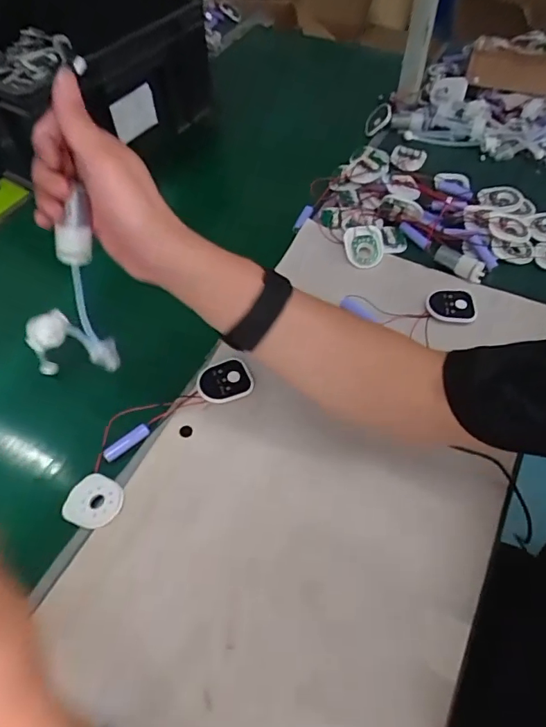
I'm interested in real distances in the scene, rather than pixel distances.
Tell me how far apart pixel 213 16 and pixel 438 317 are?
0.967m

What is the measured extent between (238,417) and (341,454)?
0.117m

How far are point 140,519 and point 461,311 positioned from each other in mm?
429

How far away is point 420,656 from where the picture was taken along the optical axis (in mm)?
392

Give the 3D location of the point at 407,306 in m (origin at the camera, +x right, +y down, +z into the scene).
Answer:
(0.167, -0.071, 0.608)

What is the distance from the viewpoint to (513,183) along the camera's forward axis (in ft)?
2.456

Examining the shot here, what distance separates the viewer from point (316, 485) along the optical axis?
50.3 cm

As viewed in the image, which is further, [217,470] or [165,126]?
[165,126]

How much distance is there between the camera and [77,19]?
3.040 feet

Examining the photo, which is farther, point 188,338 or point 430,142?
point 430,142

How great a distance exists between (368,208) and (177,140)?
1.295 ft

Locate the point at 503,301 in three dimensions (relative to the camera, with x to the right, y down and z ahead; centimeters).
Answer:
(28.4, -7.7, 60.4)

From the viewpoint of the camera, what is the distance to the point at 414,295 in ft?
2.034

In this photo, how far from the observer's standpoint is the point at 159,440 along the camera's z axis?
1.650ft

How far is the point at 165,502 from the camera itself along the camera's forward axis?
47.1 cm

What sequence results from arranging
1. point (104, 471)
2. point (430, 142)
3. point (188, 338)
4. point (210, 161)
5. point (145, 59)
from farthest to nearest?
point (210, 161), point (430, 142), point (145, 59), point (188, 338), point (104, 471)

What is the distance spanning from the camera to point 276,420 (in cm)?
53.2

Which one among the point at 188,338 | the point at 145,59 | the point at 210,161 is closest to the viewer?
the point at 188,338

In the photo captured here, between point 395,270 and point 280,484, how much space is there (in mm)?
325

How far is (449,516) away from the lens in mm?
465

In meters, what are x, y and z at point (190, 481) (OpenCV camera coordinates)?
(-0.083, 0.119, 0.493)

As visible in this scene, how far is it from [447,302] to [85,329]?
416 mm

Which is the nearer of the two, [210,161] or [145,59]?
[145,59]
